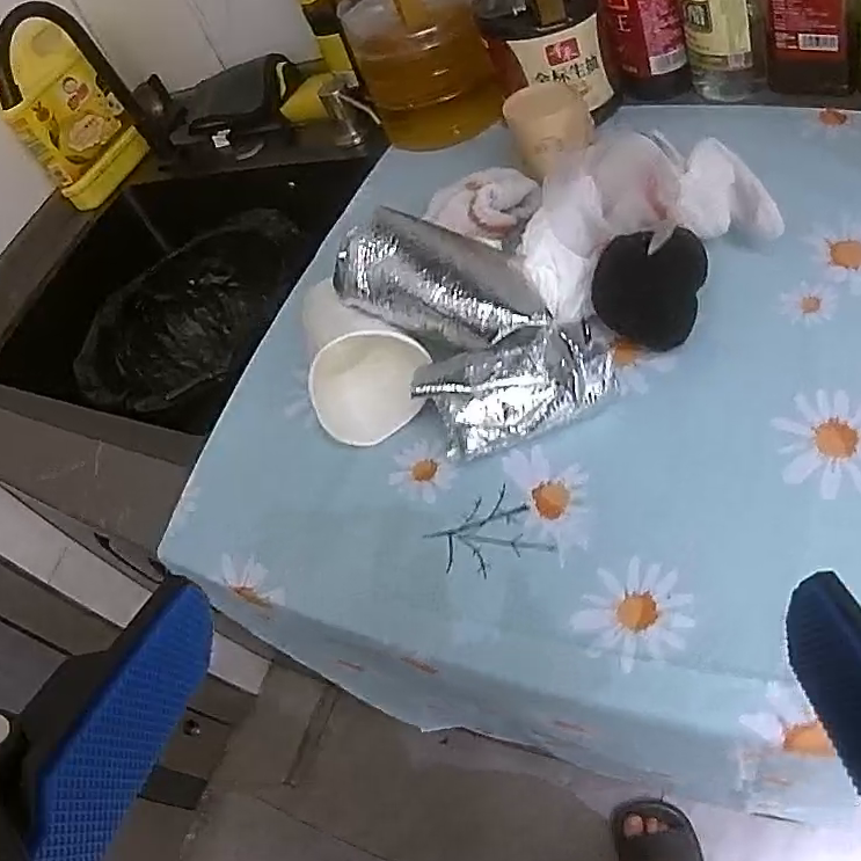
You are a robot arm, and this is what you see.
Q: If the paper cup near [363, 401] is dragged toward the yellow detergent bottle near [73, 114], which side of the paper cup near [363, 401] trails, right or left?
A: right
Q: Leaving out the nearer of the yellow detergent bottle near [73, 114] and the paper cup near [363, 401] to the camera, is the yellow detergent bottle near [73, 114] the one left?
A: yes
Q: One statement says the yellow detergent bottle near [73, 114] is right of the image centre; another says it is left. Which should be accepted, the first or the second?
A: the second
